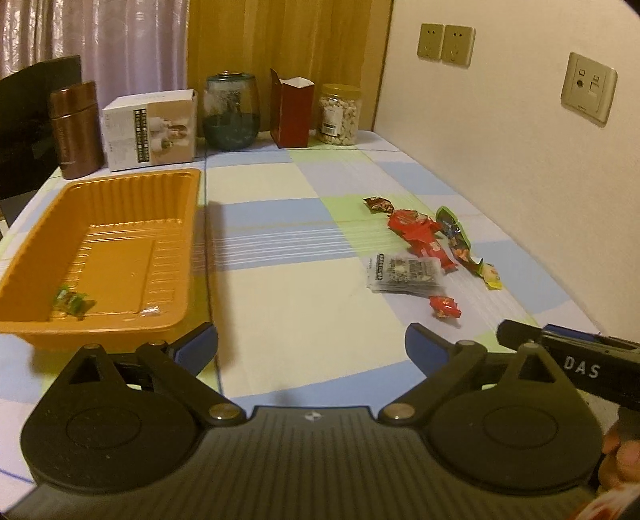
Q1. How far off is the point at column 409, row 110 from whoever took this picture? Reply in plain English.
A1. From the lens, the point at column 409, row 110 is about 25.1 inches away.

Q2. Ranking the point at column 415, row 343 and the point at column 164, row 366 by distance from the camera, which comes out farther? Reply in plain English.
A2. Of the point at column 415, row 343 and the point at column 164, row 366, the camera is farther from the point at column 415, row 343.

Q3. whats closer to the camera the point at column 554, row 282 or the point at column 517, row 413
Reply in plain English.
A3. Between the point at column 554, row 282 and the point at column 517, row 413, the one that comes first in depth is the point at column 517, row 413.

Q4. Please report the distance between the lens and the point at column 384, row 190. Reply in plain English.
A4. The point at column 384, row 190 has a depth from the camera of 19.8 inches.

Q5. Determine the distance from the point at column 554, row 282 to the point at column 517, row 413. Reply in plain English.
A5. A string stretched from the point at column 554, row 282 to the point at column 517, row 413 would measure 17.0 inches.

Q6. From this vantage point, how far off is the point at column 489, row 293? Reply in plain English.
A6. In this image, the depth of the point at column 489, row 293 is roughly 12.4 inches.

